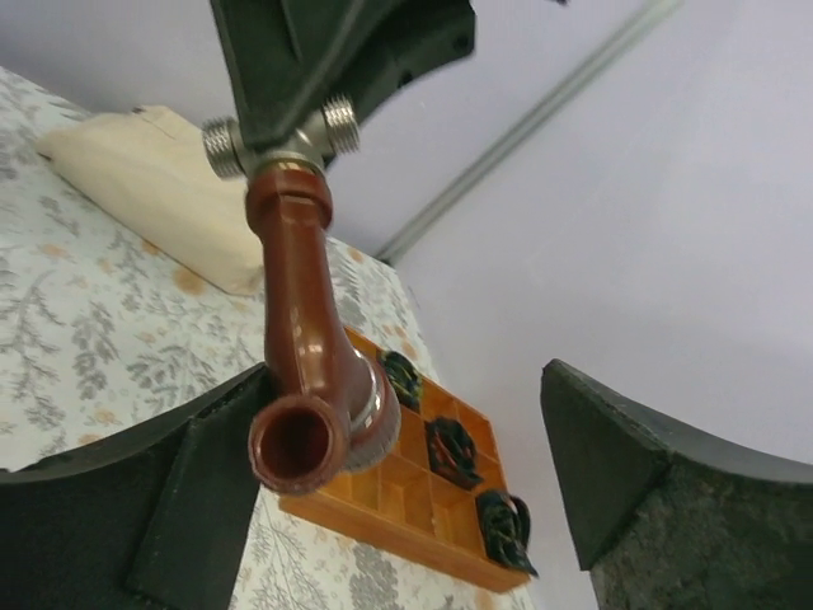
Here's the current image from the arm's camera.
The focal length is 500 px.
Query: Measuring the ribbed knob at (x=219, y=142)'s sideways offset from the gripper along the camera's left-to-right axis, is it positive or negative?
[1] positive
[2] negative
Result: 2
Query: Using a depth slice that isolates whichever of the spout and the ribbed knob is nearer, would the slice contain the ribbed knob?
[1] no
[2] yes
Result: 1
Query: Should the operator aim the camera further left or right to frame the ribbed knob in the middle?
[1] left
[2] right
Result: 1
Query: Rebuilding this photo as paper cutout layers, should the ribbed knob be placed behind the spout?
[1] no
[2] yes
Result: 2
